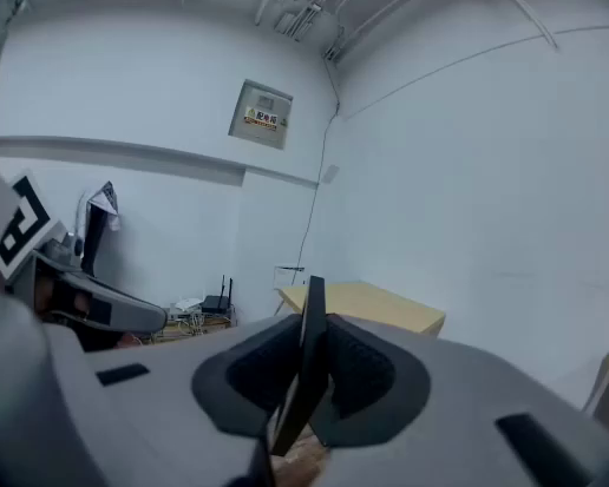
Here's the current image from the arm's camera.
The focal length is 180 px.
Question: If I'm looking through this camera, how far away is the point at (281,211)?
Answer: 1.46 m

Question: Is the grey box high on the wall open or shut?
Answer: Shut

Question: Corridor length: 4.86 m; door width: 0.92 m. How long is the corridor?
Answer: The corridor is 4.86 m long.

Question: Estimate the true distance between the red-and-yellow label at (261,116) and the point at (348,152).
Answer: 0.80 m

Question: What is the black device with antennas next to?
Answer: A tangle of cables

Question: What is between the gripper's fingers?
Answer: A thin, dark, upright object seems to be between the fingers, but it's too blurry to name.

